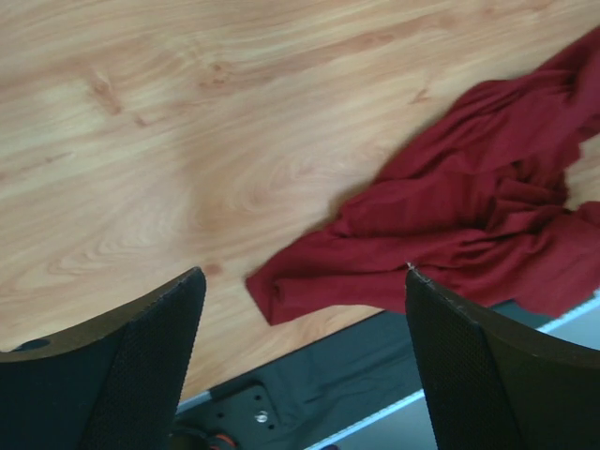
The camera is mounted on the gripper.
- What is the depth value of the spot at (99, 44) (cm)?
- 28.0 cm
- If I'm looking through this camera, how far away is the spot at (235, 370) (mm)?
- 369 mm
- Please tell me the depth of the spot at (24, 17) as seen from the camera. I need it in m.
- 0.264 m
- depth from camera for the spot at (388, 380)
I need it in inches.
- 16.4 in
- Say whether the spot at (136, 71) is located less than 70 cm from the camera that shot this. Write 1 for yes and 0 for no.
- 1
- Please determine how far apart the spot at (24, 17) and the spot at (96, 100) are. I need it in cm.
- 6.9 cm
